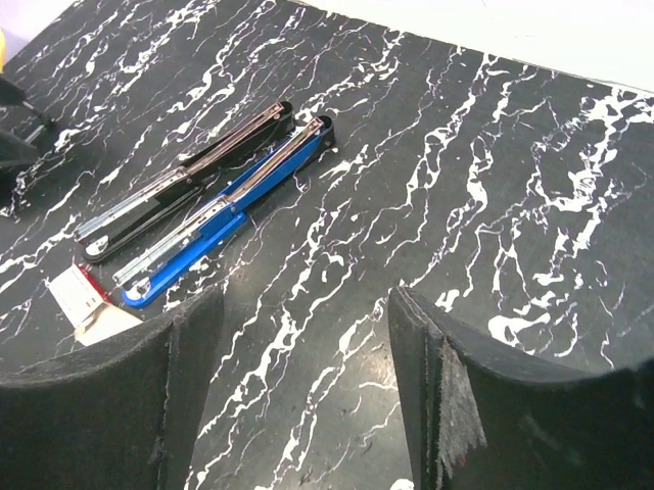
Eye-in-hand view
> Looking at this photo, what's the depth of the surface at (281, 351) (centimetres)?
The surface at (281, 351) sits about 36.4 centimetres away.
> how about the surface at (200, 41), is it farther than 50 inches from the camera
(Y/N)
N
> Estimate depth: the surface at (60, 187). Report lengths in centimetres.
About 51.9 centimetres.
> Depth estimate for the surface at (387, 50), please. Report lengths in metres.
0.498 metres or so.
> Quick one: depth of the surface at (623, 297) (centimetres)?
32.2 centimetres from the camera.
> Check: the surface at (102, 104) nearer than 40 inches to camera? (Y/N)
Y
